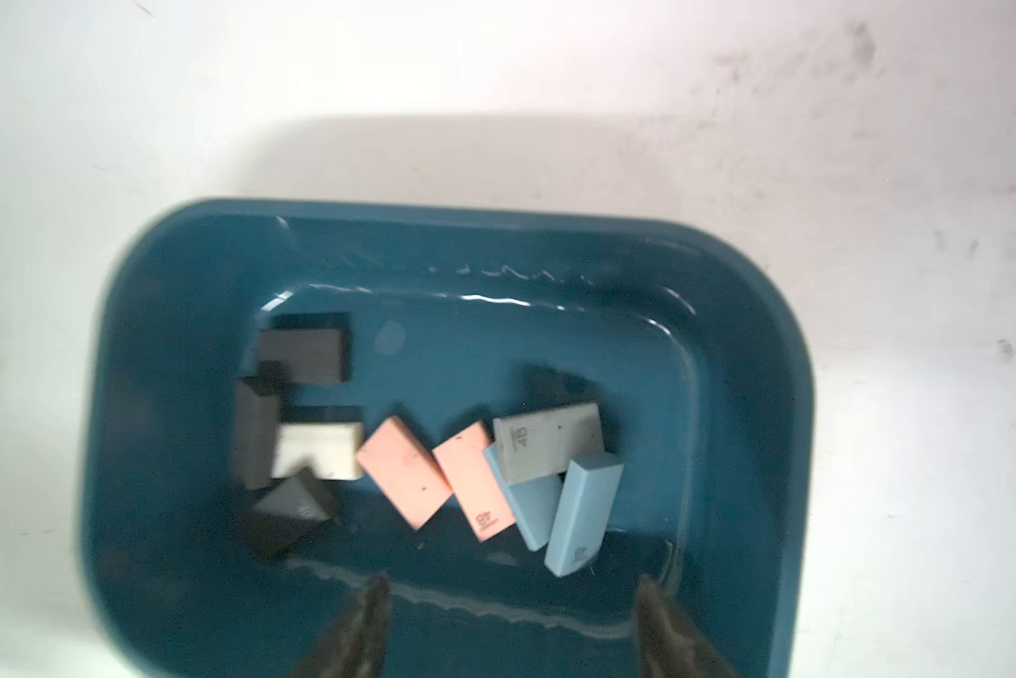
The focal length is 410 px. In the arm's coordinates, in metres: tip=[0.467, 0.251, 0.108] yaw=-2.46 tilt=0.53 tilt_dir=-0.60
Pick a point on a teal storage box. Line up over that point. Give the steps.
Teal storage box: pixel (180, 269)
Spot straight below the gripper: (536, 508)
Offset right in the picture ≈ -0.139 m
Offset up in the picture ≈ 0.089 m
Picture right, in the arm's axes = (cos(yaw), sin(yaw)) = (cos(-2.46), sin(-2.46)) = (-0.777, -0.630)
Picture up, in the arm's axes = (-sin(yaw), cos(yaw)) = (0.630, -0.777)
Move = offset right · picture right + offset up · picture up = -0.139 · (-0.777, -0.630) + 0.089 · (0.630, -0.777) = (0.164, 0.018) m
New position = tip + move = (0.467, 0.251) + (0.164, 0.018) = (0.631, 0.269) m
Distance to move = √(0.164² + 0.018²) = 0.165 m
Lined up to begin with (within 0.02 m)? 0.165 ≥ 0.02, so no
